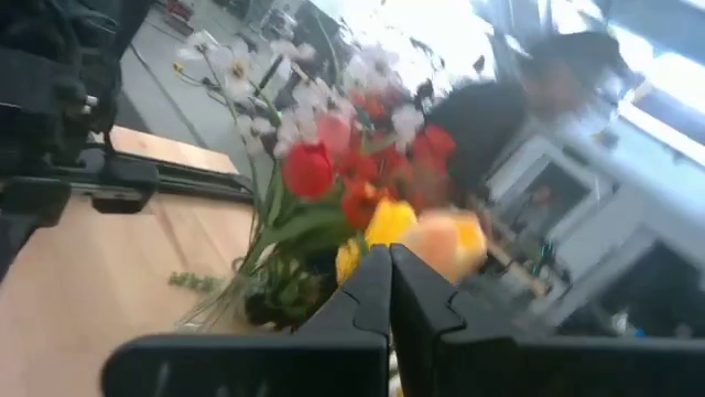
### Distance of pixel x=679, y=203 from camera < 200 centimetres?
no

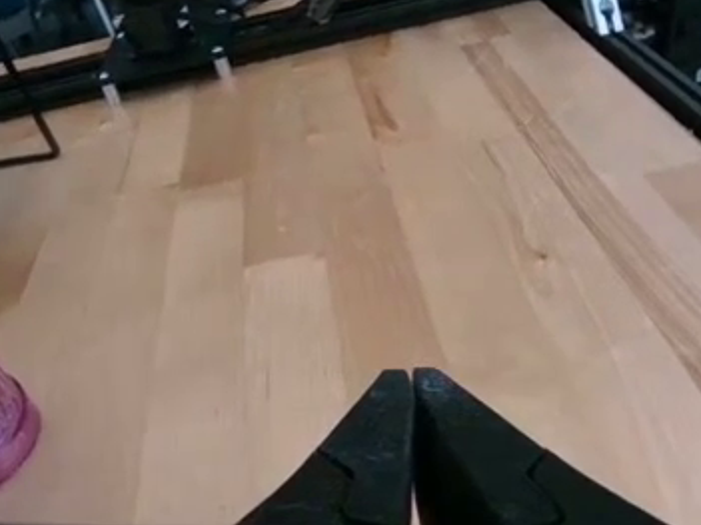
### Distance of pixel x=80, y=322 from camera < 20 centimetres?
no

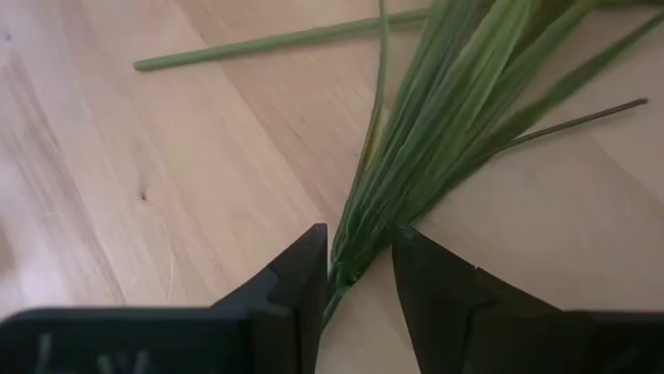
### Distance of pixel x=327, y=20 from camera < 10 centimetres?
no

